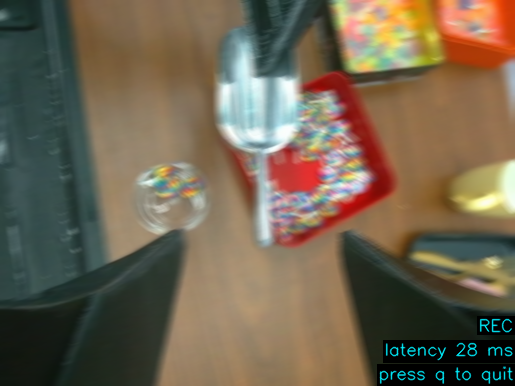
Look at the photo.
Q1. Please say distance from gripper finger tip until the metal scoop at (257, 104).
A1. about 12.0 centimeters

